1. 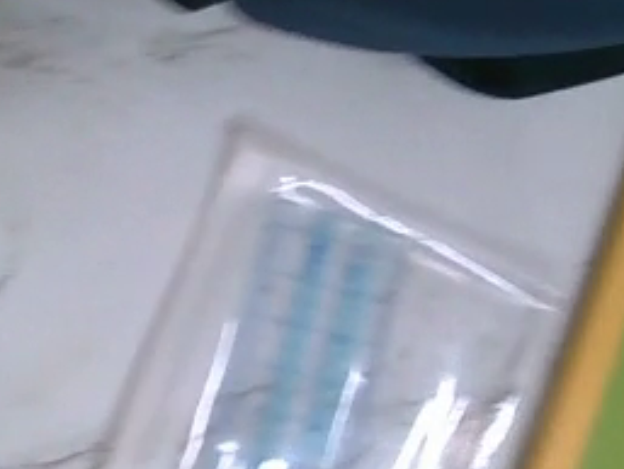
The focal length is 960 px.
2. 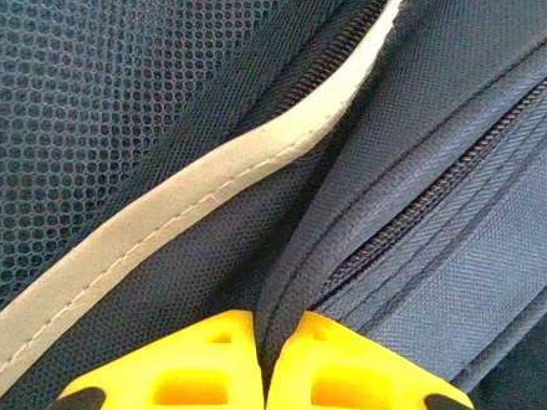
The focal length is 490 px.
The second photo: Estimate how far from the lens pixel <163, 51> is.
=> 10.2 cm
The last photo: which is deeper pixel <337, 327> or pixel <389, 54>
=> pixel <389, 54>
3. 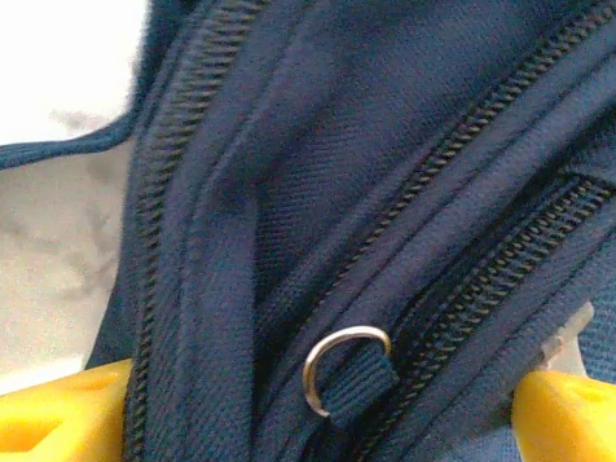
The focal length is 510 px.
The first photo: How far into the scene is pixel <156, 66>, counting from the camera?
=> 19.4 cm
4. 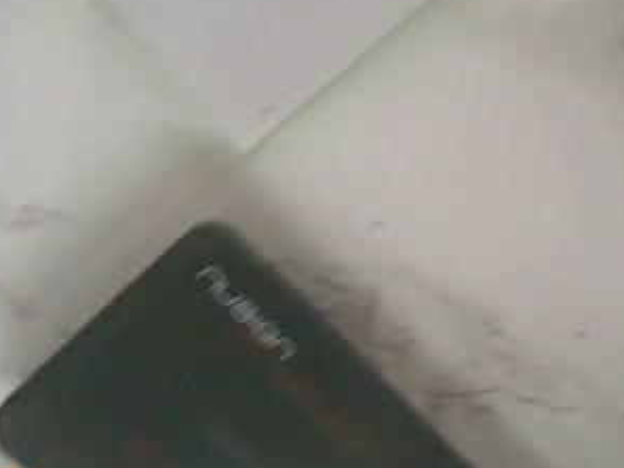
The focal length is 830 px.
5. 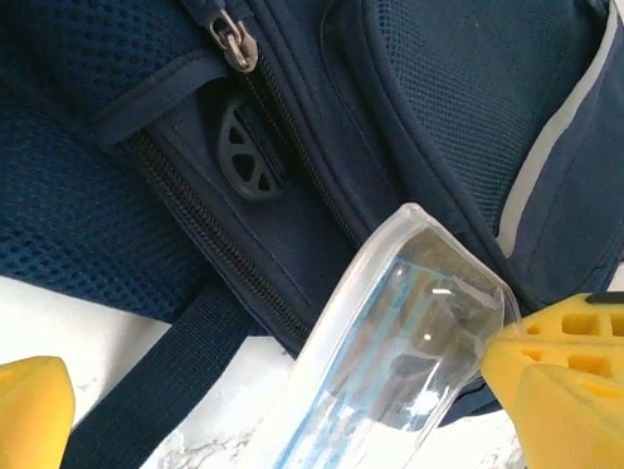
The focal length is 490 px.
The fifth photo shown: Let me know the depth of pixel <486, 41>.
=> 20.5 cm
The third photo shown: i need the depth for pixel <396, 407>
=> 8.1 cm
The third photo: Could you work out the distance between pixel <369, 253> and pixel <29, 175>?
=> 5.9 cm
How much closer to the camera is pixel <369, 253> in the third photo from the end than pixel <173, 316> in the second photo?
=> 2.3 cm
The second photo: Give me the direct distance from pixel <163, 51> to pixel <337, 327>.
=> 6.6 cm
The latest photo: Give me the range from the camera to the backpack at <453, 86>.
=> 17.7 cm
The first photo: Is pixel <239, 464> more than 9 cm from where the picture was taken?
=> yes
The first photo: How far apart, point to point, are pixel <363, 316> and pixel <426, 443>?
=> 3.3 cm
